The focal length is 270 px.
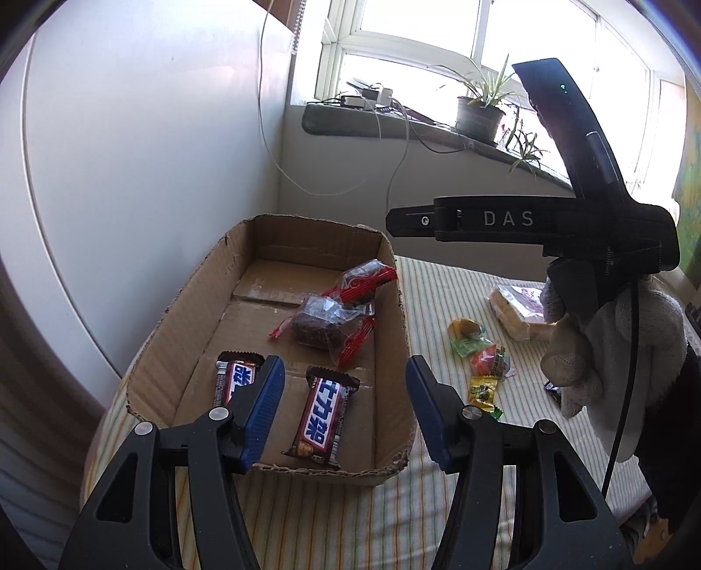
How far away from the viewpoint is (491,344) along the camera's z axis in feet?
0.817

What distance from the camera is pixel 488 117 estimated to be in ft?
1.728

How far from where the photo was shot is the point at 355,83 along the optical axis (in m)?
0.836

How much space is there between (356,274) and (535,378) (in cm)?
23.8

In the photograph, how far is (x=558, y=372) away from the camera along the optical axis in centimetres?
10.7

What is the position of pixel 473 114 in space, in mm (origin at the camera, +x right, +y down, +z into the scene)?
(336, -465, 539)

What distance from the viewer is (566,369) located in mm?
102

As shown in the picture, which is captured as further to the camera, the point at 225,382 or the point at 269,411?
the point at 225,382

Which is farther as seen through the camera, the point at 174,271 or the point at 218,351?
the point at 174,271

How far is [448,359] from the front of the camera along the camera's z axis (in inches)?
9.99

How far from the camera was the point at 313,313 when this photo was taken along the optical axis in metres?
0.229

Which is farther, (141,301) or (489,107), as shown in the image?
(489,107)

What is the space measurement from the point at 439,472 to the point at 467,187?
26.31 inches

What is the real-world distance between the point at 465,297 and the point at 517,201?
0.899 feet

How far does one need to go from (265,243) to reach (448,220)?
0.865ft

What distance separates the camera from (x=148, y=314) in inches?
9.13

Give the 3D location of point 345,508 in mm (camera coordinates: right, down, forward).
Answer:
(0, 143, 135)

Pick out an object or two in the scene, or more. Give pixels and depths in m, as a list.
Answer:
- shallow cardboard box (396,333): 0.201 m
- potted plant (479,114): 0.530 m
- wrapped pastry (517,311): 0.275 m
